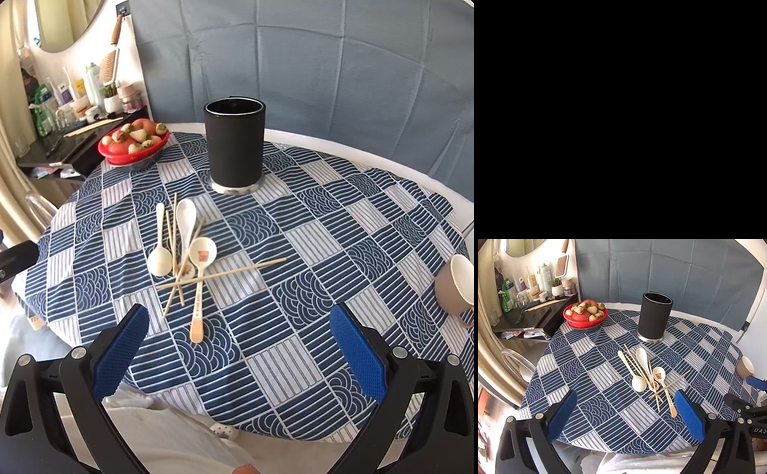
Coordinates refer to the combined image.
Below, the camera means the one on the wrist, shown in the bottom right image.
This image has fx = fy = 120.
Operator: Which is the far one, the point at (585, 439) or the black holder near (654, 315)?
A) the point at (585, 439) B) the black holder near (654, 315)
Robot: B
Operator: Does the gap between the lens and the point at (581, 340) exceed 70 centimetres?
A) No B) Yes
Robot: A
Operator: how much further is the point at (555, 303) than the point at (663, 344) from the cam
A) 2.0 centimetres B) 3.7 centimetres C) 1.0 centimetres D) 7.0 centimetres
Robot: D
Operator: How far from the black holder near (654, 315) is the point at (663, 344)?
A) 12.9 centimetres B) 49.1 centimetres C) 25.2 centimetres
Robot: A
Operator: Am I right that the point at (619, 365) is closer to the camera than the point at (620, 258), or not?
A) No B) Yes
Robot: B
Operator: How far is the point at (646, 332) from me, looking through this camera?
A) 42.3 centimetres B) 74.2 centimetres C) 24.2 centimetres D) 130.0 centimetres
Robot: A
